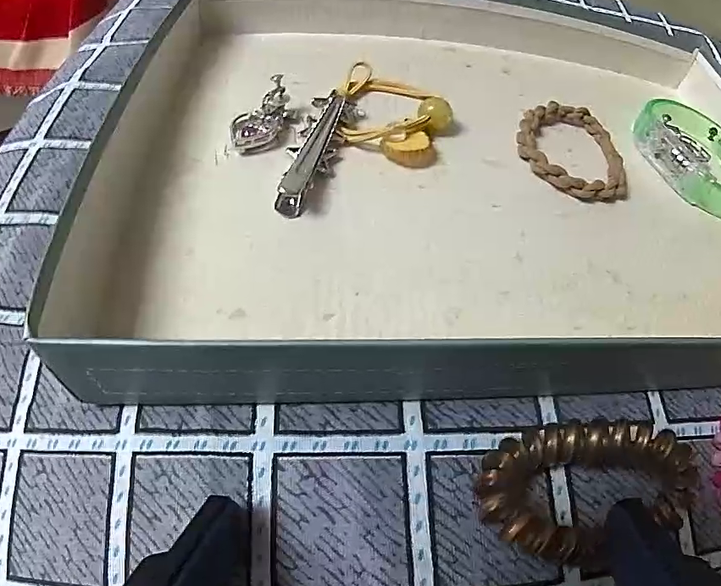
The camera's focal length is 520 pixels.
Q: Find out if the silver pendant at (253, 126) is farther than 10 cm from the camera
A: Yes
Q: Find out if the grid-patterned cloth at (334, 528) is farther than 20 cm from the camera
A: No
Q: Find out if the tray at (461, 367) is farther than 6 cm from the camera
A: Yes
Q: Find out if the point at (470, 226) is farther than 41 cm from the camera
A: No
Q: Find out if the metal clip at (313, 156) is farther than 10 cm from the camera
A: Yes
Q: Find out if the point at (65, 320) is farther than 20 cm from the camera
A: No
